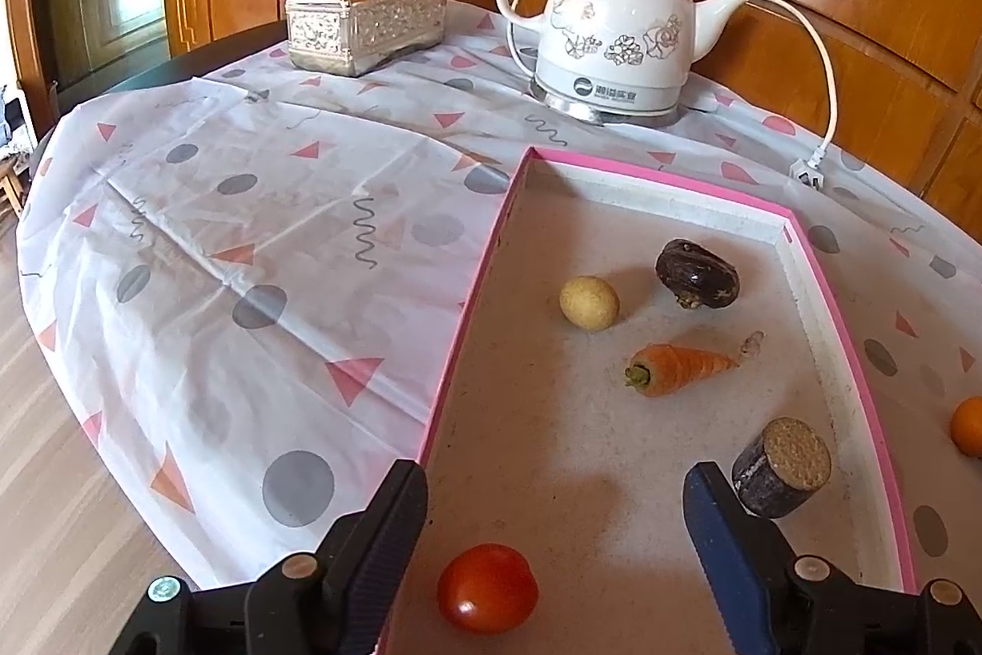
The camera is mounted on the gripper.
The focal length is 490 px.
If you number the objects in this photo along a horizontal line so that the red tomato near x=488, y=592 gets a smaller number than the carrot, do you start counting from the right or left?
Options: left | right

left

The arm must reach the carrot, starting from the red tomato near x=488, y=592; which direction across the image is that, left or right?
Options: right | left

right

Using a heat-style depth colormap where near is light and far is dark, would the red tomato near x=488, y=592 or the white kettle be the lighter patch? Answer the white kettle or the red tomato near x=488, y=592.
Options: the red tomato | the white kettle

the red tomato

